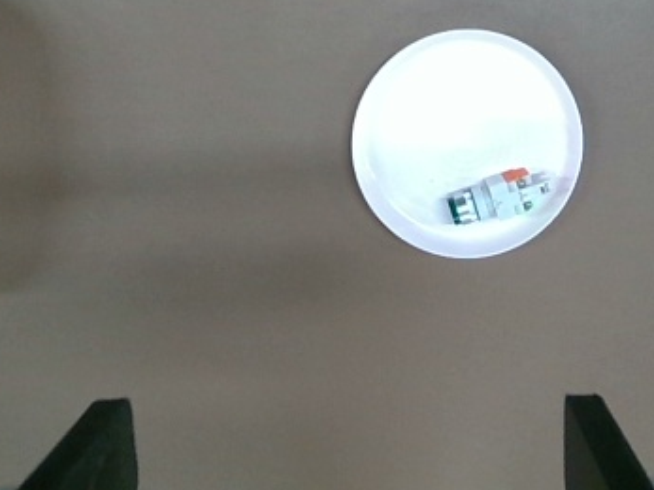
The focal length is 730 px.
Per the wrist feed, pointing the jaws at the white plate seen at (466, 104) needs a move up.
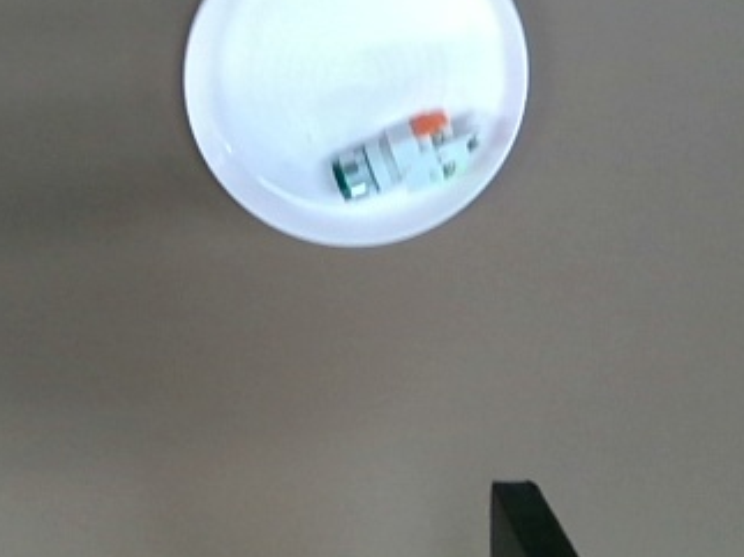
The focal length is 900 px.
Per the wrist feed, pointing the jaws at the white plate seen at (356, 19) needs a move up.
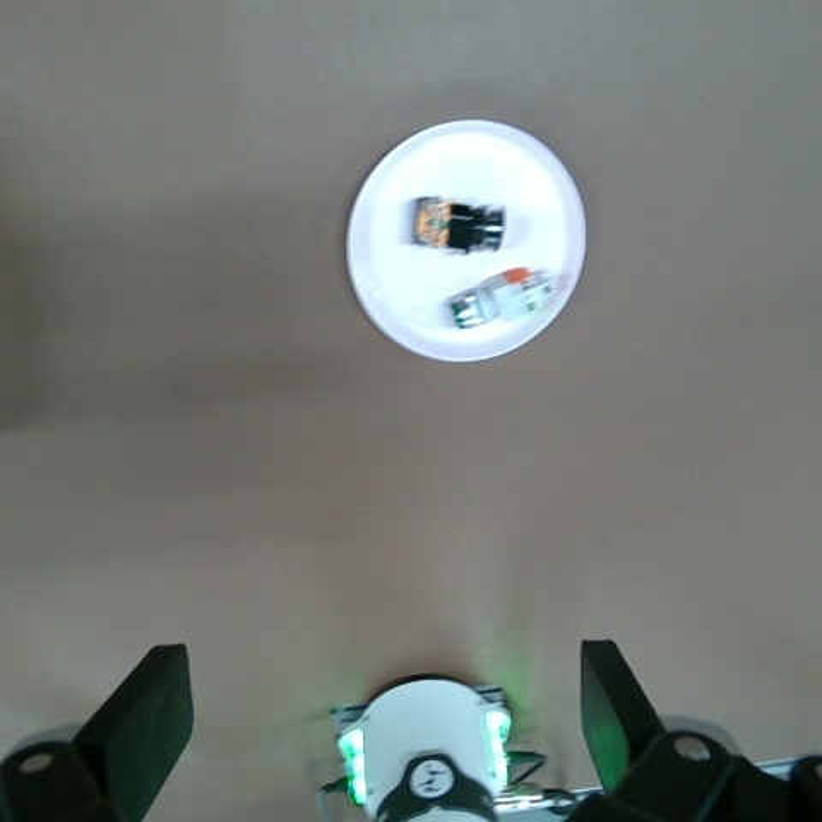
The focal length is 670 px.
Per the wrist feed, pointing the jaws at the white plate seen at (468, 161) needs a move up.
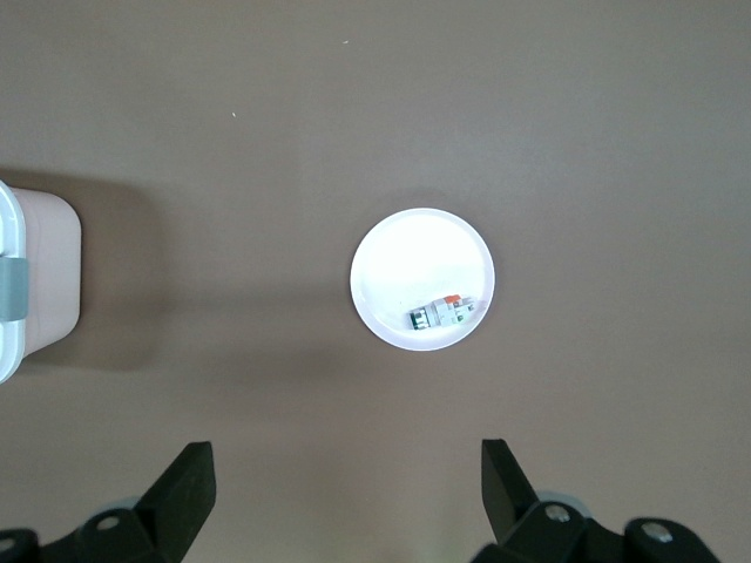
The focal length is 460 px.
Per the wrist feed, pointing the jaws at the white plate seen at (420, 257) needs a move up.
